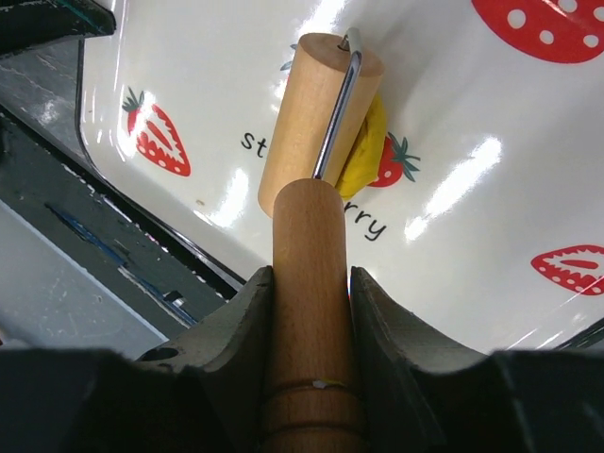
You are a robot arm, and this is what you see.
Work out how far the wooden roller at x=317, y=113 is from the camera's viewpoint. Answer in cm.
about 17.9 cm

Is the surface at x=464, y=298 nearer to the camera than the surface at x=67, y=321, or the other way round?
the surface at x=464, y=298

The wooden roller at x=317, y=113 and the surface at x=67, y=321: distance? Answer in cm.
about 48.7 cm

